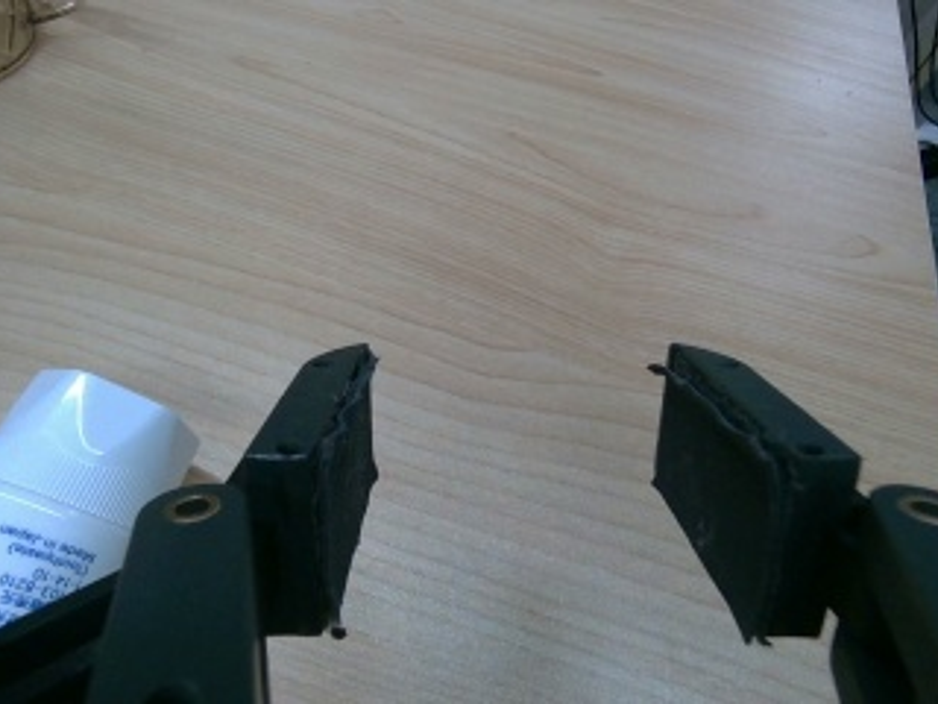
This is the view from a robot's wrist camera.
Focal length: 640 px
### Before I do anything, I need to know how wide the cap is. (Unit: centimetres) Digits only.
2.5

